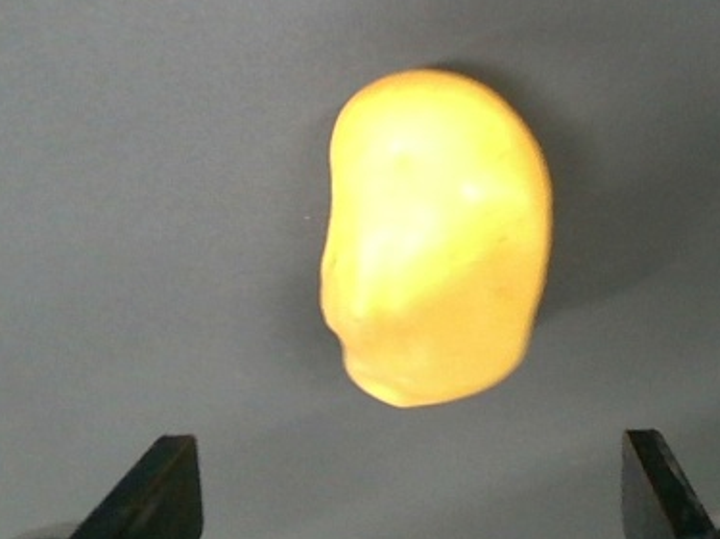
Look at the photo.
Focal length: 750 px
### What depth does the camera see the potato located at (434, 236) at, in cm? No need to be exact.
Somewhere near 18 centimetres.

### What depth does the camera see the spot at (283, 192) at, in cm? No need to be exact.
Somewhere near 23 centimetres.

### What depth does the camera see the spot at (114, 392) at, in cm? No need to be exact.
Somewhere near 26 centimetres.

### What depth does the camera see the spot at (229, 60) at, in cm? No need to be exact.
Somewhere near 21 centimetres.

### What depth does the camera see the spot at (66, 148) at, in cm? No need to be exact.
Somewhere near 23 centimetres.

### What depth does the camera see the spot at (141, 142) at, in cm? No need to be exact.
Somewhere near 22 centimetres.

